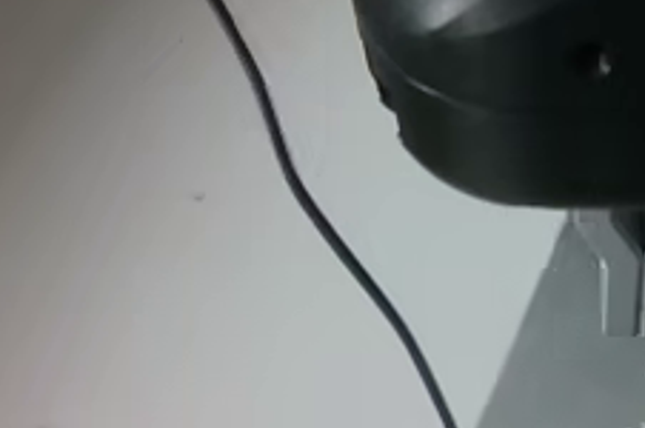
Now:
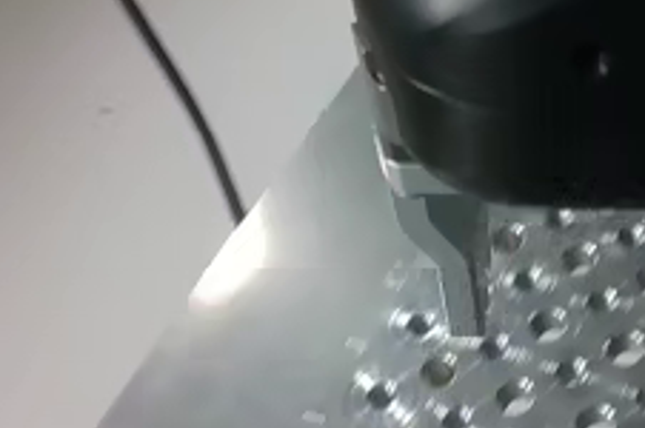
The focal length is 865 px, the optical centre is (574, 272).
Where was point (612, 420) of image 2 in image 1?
out of view
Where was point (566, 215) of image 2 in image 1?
out of view
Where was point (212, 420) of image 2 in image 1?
out of view
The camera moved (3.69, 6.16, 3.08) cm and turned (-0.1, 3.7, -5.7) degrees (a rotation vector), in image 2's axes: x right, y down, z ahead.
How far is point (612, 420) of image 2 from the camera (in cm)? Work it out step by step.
Same point in image 1: out of view, so can't triangulate
Depth ≈ 19.6 cm
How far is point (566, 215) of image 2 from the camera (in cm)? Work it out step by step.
Same point in image 1: out of view, so can't triangulate
Depth ≈ 22.8 cm
